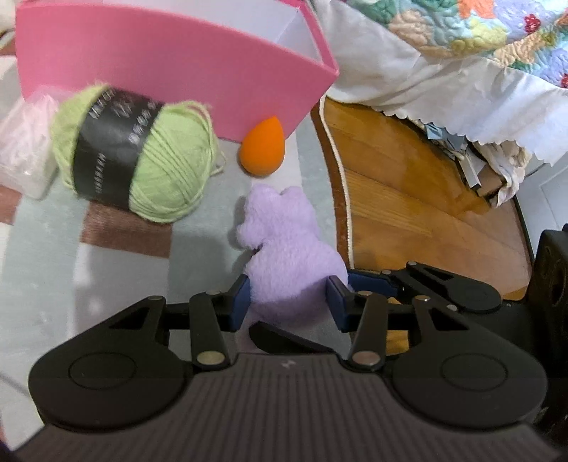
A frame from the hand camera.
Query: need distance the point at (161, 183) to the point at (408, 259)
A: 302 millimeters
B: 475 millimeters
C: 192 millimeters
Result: A
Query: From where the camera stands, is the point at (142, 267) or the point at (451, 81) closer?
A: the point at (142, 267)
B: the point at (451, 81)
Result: A
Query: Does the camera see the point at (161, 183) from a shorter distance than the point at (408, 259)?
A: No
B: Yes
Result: B
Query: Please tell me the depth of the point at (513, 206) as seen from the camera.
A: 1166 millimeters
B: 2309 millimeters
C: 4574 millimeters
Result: A
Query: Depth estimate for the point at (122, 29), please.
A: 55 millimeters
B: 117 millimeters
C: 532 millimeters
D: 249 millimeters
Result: B
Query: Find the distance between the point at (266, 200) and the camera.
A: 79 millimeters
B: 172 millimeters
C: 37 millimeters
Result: B
